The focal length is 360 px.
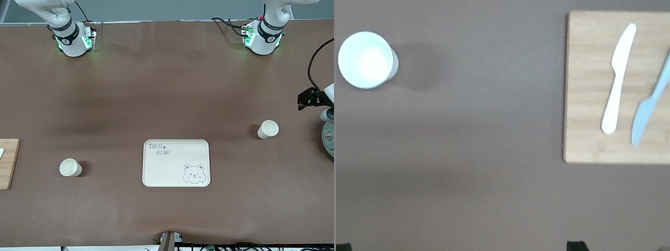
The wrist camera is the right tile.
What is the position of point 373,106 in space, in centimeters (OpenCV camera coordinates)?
(-21.2, -3.1, 57.7)

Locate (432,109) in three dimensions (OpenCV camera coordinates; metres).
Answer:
(-0.114, -0.027, 0.582)

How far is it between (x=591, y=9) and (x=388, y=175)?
16.70 inches

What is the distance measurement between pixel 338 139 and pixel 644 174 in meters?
0.51

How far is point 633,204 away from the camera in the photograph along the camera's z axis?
2.023 ft

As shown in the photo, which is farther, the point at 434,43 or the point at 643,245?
the point at 643,245

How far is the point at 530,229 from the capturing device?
61.2cm

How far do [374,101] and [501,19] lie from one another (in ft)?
0.80

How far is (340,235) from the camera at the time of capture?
1.959 feet

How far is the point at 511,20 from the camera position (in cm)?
57.3

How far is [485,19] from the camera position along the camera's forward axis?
571mm

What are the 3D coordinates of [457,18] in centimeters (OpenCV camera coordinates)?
(-7.3, -17.1, 56.8)

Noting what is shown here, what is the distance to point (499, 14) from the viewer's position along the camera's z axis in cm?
57.1

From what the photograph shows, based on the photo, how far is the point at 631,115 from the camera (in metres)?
0.59

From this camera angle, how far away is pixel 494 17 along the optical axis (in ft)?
1.87

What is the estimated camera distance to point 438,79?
0.58 m

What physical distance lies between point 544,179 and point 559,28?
245mm

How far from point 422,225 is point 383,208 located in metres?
0.07

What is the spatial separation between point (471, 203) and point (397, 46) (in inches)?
11.16

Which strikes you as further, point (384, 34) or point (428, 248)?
point (428, 248)

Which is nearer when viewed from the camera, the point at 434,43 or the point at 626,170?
the point at 434,43
